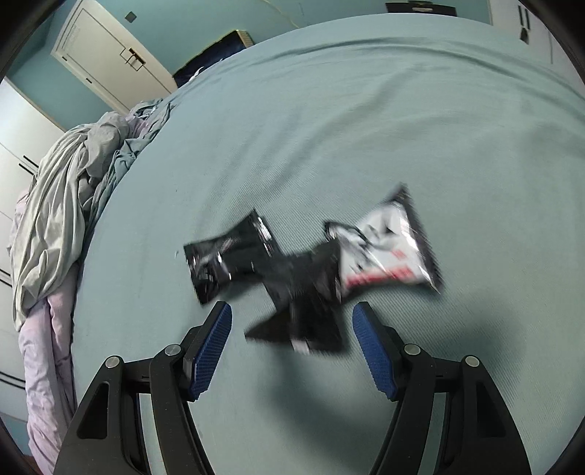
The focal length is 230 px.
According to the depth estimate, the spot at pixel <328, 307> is 12.1 centimetres from the camera.
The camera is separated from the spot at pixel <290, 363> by 12.1 centimetres.
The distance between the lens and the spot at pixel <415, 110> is 15.4 centimetres.
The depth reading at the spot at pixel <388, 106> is 16.7 centimetres.
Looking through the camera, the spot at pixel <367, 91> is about 18.7 centimetres away.
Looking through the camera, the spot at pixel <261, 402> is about 11.6 centimetres away.
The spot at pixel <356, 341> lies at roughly 11.2 centimetres from the camera.
